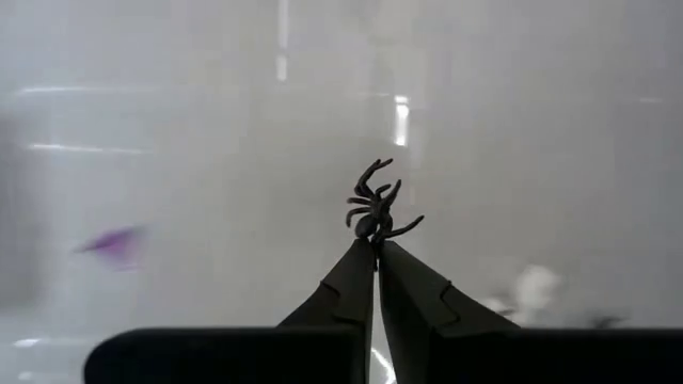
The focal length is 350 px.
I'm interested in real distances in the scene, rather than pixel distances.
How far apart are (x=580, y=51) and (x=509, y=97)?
0.044 m

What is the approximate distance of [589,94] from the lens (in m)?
0.184

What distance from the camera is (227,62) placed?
0.186 metres

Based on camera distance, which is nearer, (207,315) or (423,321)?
(423,321)

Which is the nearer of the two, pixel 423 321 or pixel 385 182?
pixel 423 321

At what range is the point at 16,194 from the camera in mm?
196

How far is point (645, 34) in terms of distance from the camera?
0.180m

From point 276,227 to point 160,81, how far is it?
4.03 inches

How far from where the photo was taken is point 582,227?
191 millimetres

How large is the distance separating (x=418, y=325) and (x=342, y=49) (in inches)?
6.22

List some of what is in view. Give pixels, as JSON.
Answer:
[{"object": "tiny black spider", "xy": [376, 203]}]

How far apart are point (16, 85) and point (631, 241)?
0.353 m

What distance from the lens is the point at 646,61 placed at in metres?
0.182

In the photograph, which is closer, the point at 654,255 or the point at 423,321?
the point at 423,321

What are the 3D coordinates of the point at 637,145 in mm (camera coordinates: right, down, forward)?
(160, -27, 186)

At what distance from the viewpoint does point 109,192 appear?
195mm

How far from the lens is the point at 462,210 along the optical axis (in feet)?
0.628

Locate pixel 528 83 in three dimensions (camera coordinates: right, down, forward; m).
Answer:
(0.099, -0.060, 0.184)
